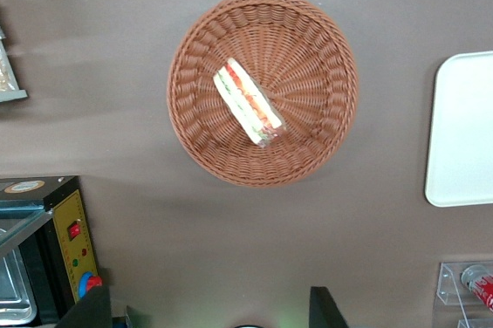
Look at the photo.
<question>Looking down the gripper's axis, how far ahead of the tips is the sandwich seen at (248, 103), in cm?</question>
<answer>approximately 34.7 centimetres</answer>
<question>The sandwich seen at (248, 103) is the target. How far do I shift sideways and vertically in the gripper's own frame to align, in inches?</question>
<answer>1.1 inches right, 4.4 inches up</answer>
